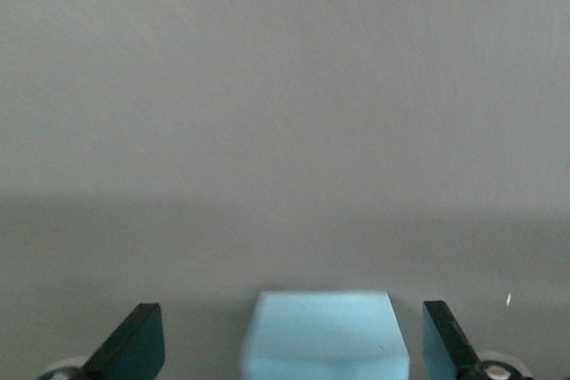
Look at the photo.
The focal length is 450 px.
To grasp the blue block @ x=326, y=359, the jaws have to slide right.
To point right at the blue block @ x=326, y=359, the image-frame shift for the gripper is down.
